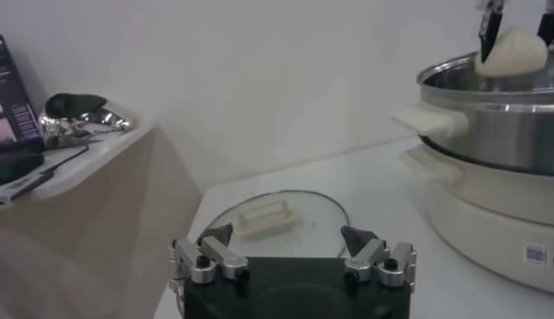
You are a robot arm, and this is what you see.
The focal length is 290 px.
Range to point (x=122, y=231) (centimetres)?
79.2cm
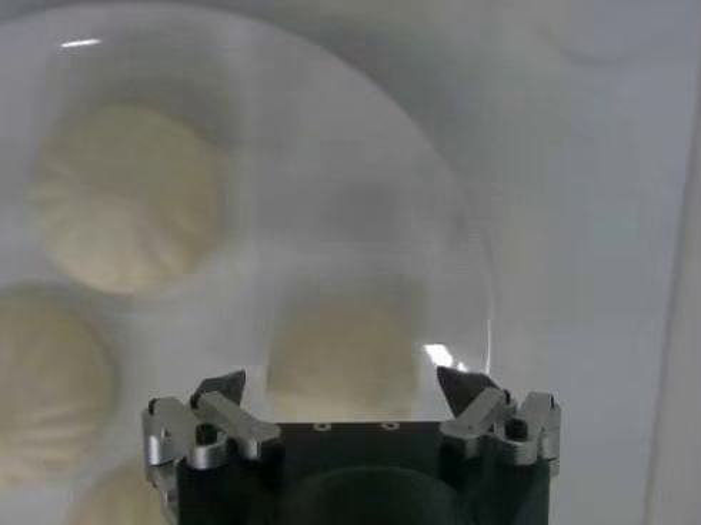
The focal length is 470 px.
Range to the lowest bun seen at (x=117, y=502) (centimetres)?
21.6cm
